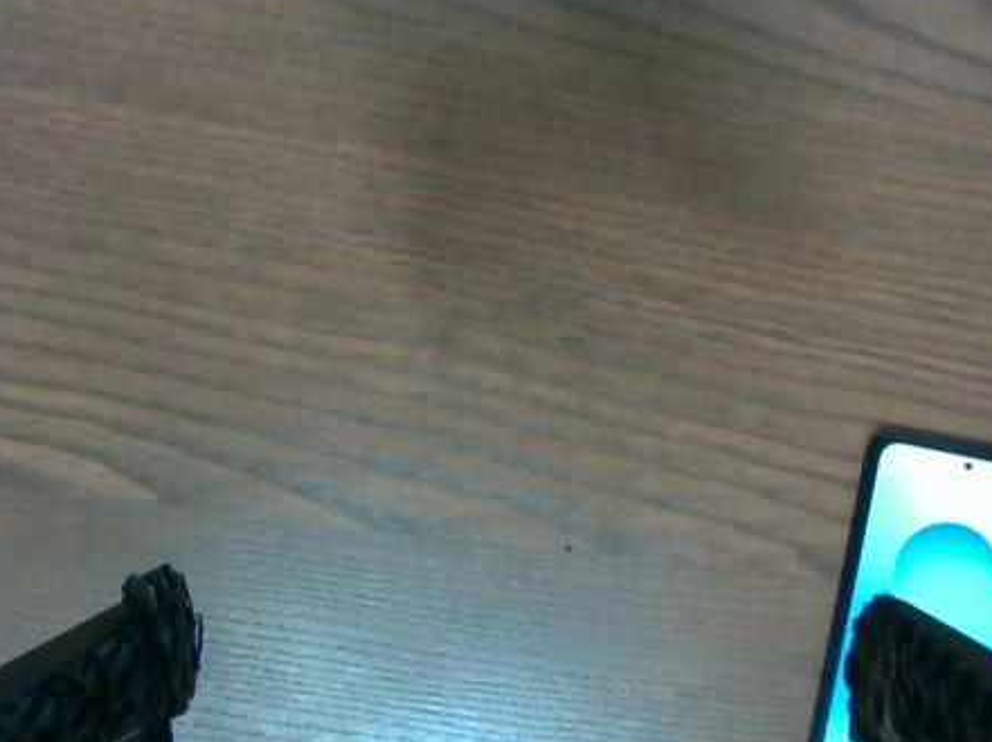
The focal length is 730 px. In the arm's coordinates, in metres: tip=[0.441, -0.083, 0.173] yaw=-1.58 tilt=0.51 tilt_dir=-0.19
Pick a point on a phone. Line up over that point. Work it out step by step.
Phone: pixel (954, 493)
Spot straight below the gripper: (470, 496)
Gap right in the image ≈ 0.186 m
Gap up in the image ≈ 0.002 m
Image right, in the arm's axes = (cos(yaw), sin(yaw)) = (cos(-1.58), sin(-1.58)) = (-0.009, -1.000)
Image up, in the arm's axes = (-sin(yaw), cos(yaw)) = (1.000, -0.009)
Move = gap right · image right + gap up · image up = 0.186 · (-0.009, -1.000) + 0.002 · (1.000, -0.009) = (0.000, -0.186) m
New position = tip + move = (0.441, -0.083) + (0.000, -0.186) = (0.441, -0.269) m
Distance to move = √(0.000² + (-0.186)²) = 0.186 m
Lined up already (within 0.02 m)? 0.186 ≥ 0.02, so no
